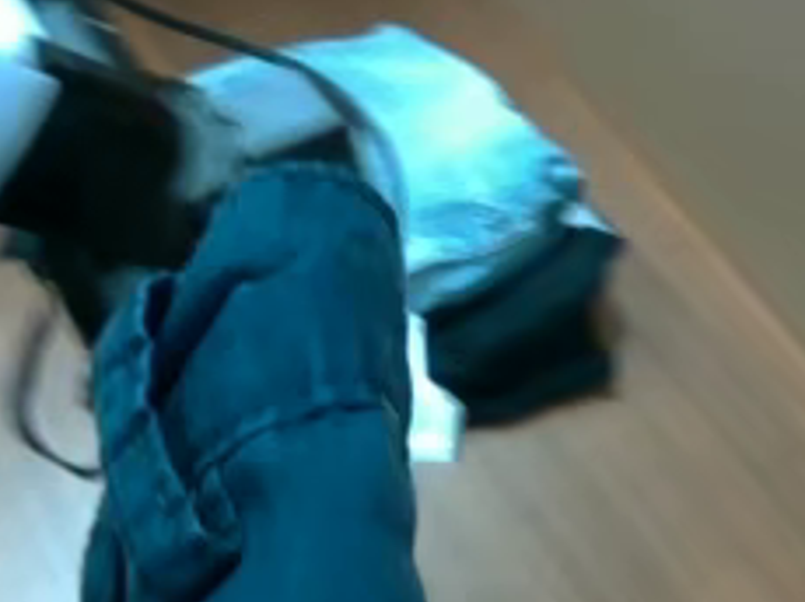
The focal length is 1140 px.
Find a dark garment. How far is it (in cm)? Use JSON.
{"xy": [516, 344], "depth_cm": 64.5}
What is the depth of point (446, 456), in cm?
64.5
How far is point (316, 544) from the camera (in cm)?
11.1
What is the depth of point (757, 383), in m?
0.70
